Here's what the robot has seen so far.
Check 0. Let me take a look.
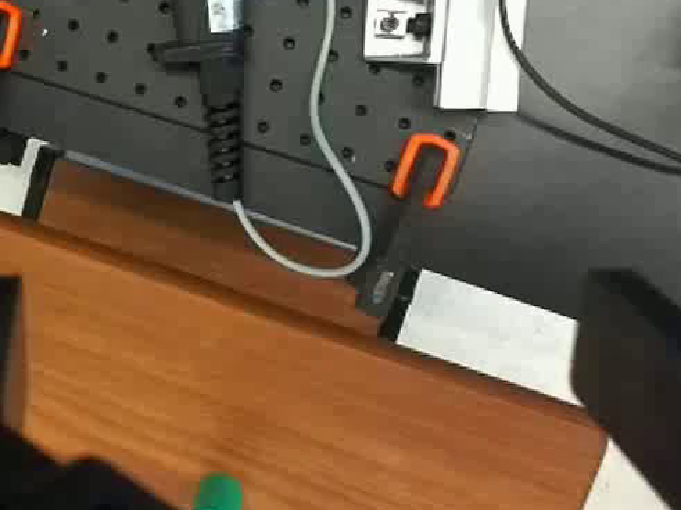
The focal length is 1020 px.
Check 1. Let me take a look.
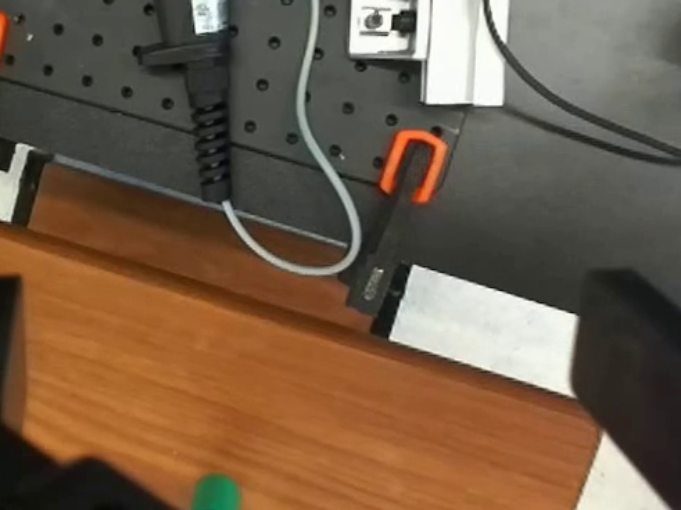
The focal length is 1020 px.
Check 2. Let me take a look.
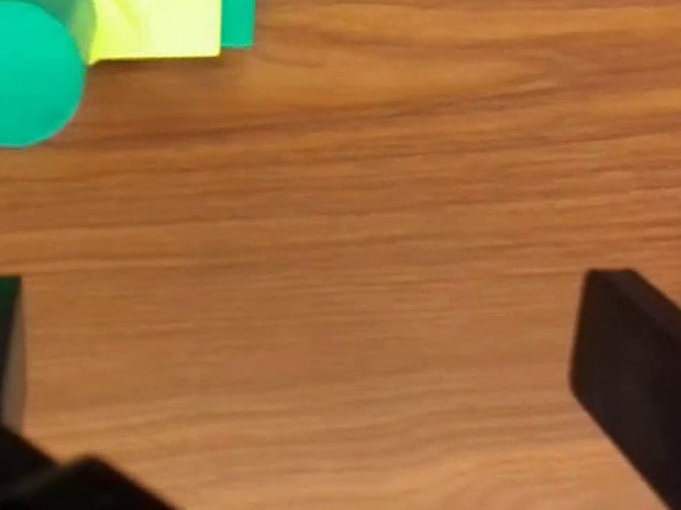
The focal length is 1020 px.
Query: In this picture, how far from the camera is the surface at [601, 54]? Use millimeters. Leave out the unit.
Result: 342
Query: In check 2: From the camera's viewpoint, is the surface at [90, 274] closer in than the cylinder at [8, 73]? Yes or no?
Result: no
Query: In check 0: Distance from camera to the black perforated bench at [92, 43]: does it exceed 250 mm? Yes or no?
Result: yes
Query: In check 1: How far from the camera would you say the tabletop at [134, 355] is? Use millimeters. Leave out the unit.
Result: 650
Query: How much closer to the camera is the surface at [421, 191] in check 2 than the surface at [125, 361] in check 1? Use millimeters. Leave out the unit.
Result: 298
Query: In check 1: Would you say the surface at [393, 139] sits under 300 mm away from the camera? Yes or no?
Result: no
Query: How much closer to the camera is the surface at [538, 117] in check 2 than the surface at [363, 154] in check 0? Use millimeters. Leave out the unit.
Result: 248
